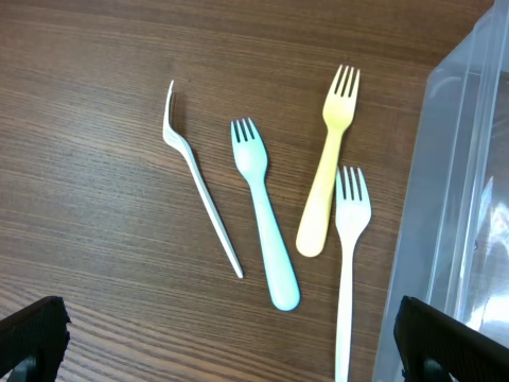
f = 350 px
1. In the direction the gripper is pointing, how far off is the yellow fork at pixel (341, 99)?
I'd say 221 millimetres.
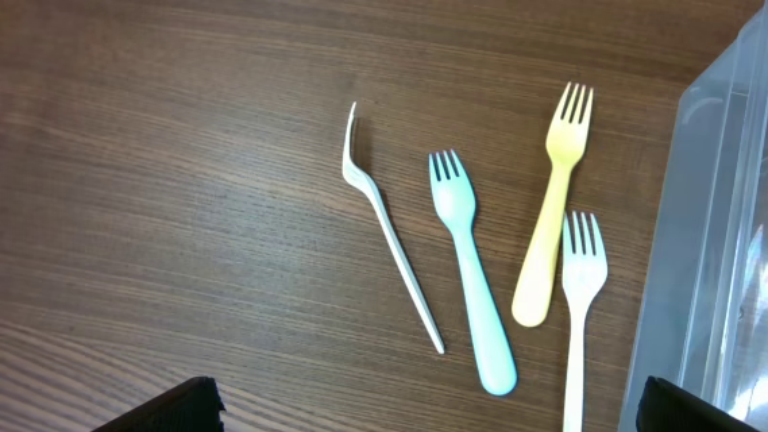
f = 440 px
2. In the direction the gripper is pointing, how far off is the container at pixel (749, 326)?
I'd say 149 millimetres.
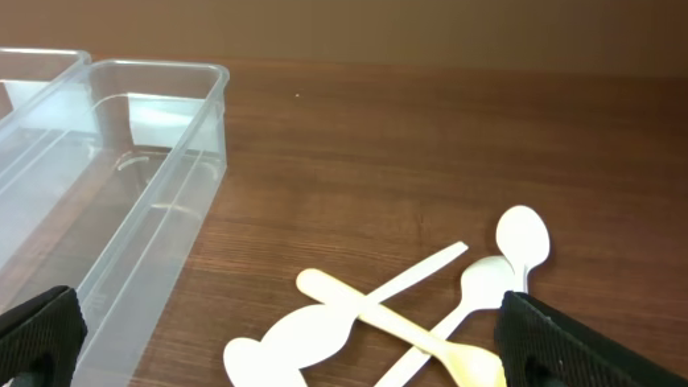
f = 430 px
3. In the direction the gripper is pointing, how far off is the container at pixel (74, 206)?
I'd say 248 millimetres.
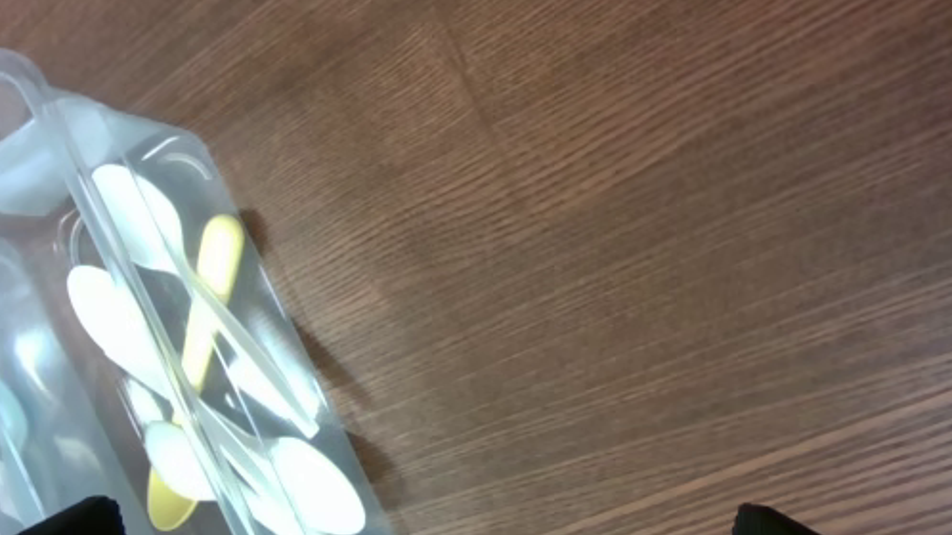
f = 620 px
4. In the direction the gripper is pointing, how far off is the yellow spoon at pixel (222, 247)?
I'd say 198 millimetres.
